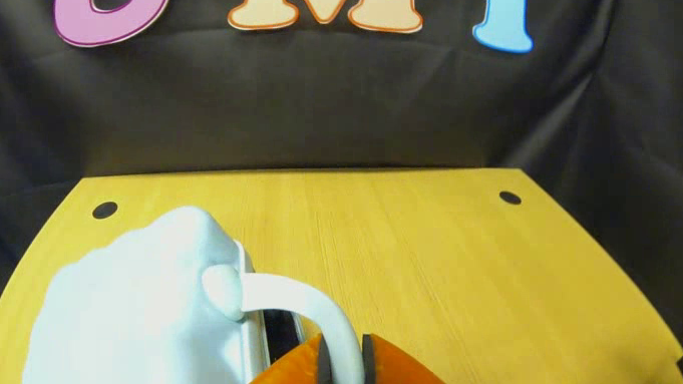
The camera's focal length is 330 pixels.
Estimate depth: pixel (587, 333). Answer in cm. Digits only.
34
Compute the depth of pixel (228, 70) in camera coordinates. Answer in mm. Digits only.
496
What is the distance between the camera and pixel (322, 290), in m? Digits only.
0.40
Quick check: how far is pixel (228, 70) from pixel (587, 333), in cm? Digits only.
76
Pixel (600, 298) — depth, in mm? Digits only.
401
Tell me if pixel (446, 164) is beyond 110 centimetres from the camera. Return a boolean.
false
